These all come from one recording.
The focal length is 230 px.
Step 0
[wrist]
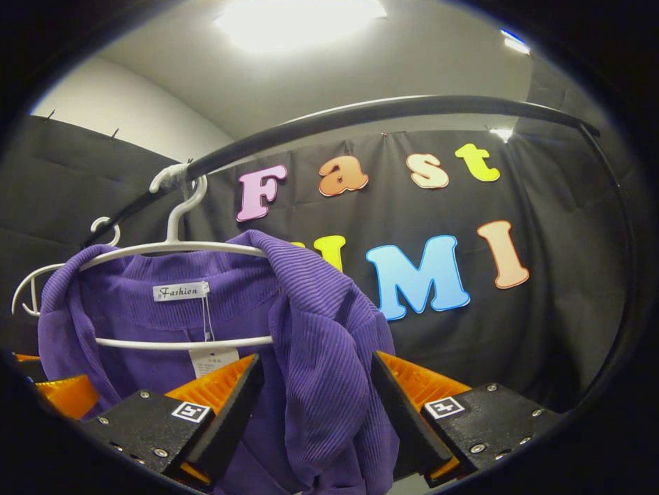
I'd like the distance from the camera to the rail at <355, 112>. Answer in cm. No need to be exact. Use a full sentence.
In camera coordinates, the rail at <355, 112> has a depth of 13 cm.

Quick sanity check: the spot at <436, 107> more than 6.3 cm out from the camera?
Yep.

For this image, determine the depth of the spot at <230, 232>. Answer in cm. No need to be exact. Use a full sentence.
The spot at <230, 232> has a depth from the camera of 97 cm.

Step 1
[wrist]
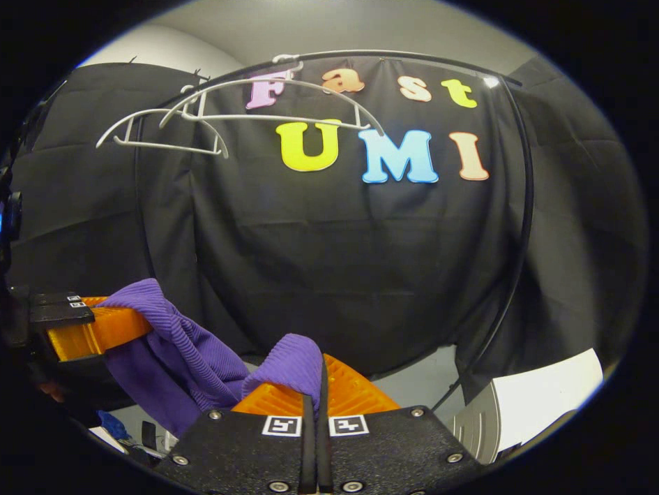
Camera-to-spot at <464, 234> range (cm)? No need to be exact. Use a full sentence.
The depth of the spot at <464, 234> is 92 cm.

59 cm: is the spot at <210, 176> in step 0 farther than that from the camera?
Yep.

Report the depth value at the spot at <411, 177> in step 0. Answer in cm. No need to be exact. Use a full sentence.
The camera's distance to the spot at <411, 177> in step 0 comes out to 88 cm.

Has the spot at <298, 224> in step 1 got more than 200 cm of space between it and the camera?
Nope.

